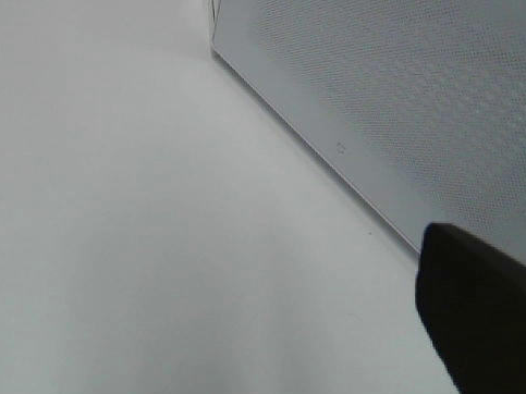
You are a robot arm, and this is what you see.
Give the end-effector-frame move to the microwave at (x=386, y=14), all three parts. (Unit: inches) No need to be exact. 5 right / 1 up / 9 forward
